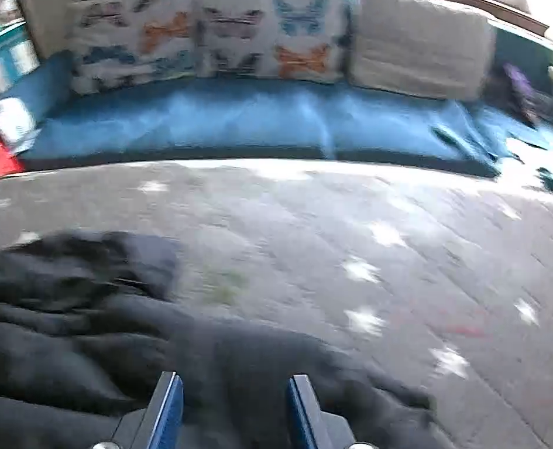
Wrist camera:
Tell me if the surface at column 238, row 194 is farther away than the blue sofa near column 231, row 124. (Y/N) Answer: N.
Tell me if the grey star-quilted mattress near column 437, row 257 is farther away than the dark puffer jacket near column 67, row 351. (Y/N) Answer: Y.
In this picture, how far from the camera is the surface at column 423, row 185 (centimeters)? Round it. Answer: It's about 32 cm away.
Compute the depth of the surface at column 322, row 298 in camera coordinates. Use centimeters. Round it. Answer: Maybe 23 cm.
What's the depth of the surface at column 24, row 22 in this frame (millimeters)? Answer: Roughly 1117 mm from the viewpoint.
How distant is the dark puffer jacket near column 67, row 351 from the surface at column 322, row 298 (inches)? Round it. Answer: Estimated: 6 in.
